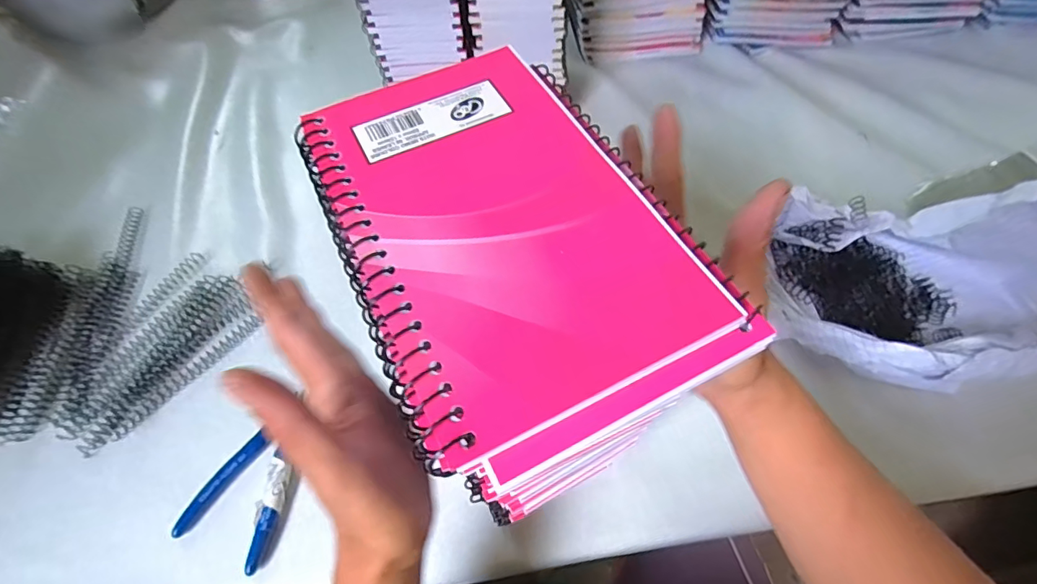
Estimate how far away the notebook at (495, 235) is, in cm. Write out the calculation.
Opposite edges: (437, 71), (595, 404)
True size ≈ 10.7 cm
Size in the image = sqrt((595 - 437)^2 + (404 - 71)^2) = 369 px
Focal length ≈ 480 px
Distance = focal length * true size / size in the image = 480 * 10.7 / 369 = 13.9 cm
